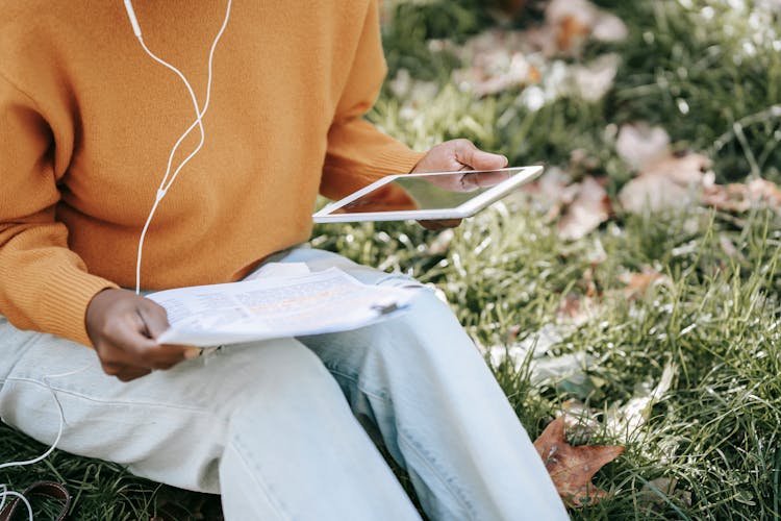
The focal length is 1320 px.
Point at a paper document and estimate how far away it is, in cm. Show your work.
Location: (276, 307)
Edge pixels: (168, 318), (416, 293)
Size in the image = sqrt((416 - 168)**2 + (318 - 293)**2) = 249 px
Actual size ~ 24.5 cm
Distance from the camera = focal length * actual size / size in the image = 1320 * 24.5 / 249 = 129.9 cm
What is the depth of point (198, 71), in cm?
147.4
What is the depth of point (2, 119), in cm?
136.9
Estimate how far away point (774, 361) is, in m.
1.65
